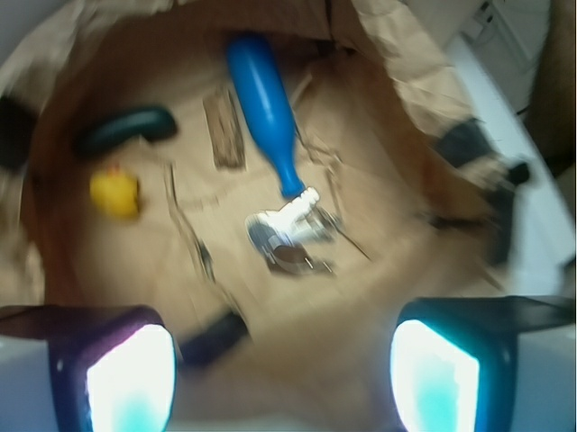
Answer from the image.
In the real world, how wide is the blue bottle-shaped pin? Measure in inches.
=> 1.3 inches
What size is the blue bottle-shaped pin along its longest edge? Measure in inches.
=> 4.7 inches
